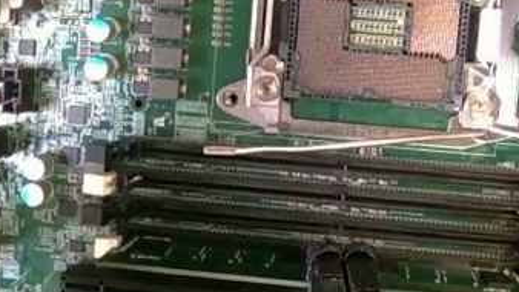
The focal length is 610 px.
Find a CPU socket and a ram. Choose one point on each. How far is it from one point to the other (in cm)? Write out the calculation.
CPU socket: at (360, 26), depth: about 20.0 cm
Ram: at (194, 251), depth: about 19.4 cm
Offset across the image: about 9.0 cm
Depth offset = 20.0 - 19.4 = 0.6 cm
Straight-line distance = sqrt(offset across the image^2 + depth offset^2) = sqrt(9.0^2 + 0.6^2) = 9.0 cm
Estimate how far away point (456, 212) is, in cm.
20.0
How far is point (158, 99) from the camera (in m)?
0.207
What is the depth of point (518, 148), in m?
0.201
